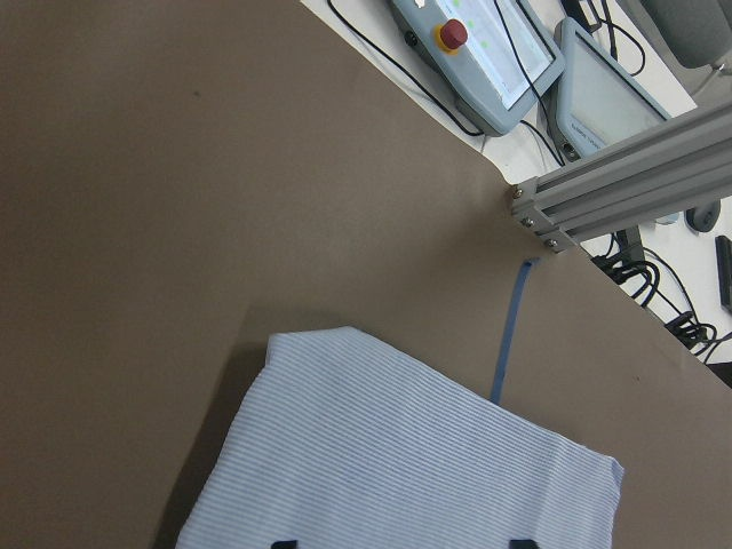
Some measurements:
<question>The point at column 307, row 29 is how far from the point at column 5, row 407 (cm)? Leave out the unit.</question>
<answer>28.6</answer>
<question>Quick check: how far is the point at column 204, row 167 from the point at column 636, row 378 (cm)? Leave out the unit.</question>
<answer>44.1</answer>
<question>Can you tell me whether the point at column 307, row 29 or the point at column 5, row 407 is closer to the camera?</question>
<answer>point at column 5, row 407</answer>
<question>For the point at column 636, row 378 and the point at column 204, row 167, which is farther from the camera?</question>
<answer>point at column 636, row 378</answer>
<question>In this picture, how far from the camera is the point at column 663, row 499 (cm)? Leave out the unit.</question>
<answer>49.4</answer>
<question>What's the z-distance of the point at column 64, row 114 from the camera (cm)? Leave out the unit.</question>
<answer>25.5</answer>
